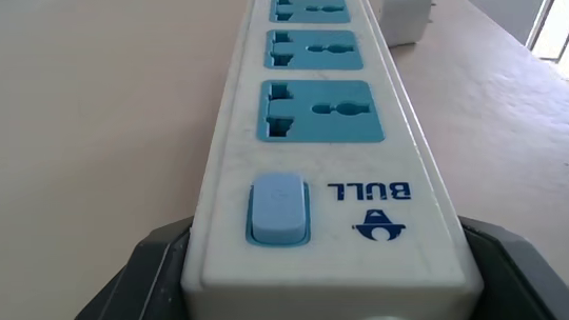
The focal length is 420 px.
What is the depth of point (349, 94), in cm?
12.5
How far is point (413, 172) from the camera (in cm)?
9.8
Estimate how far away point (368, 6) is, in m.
0.189
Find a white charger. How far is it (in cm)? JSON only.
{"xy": [406, 15], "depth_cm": 27.3}
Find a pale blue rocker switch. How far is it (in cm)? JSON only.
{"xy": [279, 211], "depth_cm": 8.3}
